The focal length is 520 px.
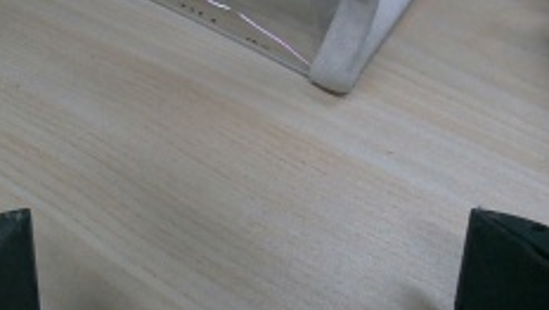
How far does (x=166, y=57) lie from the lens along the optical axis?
0.15 m

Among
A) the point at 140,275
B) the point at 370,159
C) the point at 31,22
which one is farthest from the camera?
the point at 31,22

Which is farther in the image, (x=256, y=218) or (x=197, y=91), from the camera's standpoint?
(x=197, y=91)

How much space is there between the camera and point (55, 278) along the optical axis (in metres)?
0.11

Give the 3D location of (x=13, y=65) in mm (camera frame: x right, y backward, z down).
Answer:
(-75, -141, -26)

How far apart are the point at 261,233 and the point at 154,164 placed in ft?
0.10

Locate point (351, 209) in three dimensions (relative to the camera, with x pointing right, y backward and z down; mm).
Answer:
(17, -122, 13)

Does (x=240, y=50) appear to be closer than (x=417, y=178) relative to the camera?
No

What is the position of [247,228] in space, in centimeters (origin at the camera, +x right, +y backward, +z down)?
(-0.6, -11.7, 1.7)

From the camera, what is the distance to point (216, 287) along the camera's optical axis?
108 mm

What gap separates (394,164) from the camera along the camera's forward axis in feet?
0.43

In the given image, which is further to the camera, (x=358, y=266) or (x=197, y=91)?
(x=197, y=91)

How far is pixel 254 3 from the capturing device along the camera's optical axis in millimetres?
160

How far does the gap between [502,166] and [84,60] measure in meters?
0.11

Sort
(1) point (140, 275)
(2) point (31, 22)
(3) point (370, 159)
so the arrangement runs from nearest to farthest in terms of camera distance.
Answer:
(1) point (140, 275) → (3) point (370, 159) → (2) point (31, 22)

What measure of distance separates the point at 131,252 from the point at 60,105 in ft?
0.16

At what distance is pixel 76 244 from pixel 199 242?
0.03 meters

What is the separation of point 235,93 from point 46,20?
65 mm

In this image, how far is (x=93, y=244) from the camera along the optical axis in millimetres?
112

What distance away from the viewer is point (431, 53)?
0.499ft

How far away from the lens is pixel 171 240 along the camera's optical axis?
0.11m

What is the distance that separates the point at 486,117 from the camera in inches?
5.52

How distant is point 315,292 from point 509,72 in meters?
0.08
